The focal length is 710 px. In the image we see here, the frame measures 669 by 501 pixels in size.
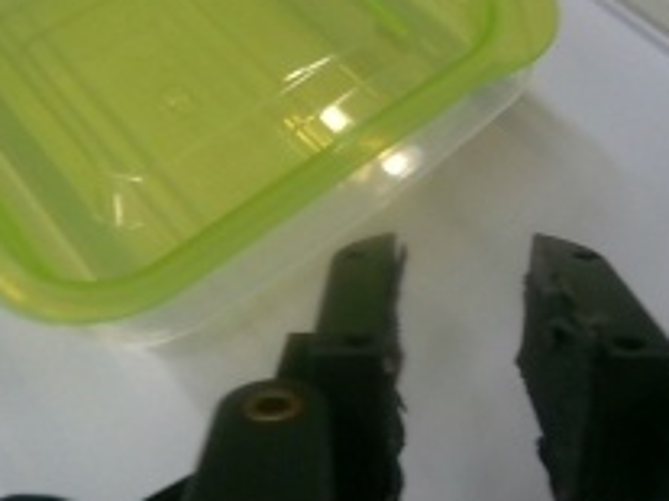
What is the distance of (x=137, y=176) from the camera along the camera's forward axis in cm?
18.2

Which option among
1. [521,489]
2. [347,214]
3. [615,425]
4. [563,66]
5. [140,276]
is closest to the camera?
[615,425]

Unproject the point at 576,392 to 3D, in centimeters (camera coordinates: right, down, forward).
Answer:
(2.6, 1.5, 7.4)

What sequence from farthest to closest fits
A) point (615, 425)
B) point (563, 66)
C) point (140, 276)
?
point (563, 66) > point (140, 276) > point (615, 425)

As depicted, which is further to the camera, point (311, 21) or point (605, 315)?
point (311, 21)

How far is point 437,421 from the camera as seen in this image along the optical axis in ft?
0.48

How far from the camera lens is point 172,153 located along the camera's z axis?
0.607ft

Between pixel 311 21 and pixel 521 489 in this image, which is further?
pixel 311 21

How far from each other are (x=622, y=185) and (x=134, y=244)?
12.1cm

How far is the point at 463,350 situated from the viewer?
0.505 feet

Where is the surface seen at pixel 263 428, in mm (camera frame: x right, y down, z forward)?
(-7, 17, 67)

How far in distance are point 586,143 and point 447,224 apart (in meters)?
0.04

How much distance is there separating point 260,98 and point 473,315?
83 millimetres

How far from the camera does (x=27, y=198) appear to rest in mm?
181

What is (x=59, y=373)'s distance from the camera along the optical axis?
0.16 meters

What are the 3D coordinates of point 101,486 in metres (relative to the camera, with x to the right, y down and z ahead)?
(-0.046, 0.048, 0.144)

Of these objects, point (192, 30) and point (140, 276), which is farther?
point (192, 30)

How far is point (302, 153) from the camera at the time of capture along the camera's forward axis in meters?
0.18

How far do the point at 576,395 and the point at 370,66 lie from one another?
5.56 inches

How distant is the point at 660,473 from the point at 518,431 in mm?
77

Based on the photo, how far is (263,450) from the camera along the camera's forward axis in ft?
0.21

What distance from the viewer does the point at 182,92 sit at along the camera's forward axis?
0.20 meters

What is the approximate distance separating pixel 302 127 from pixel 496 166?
52mm
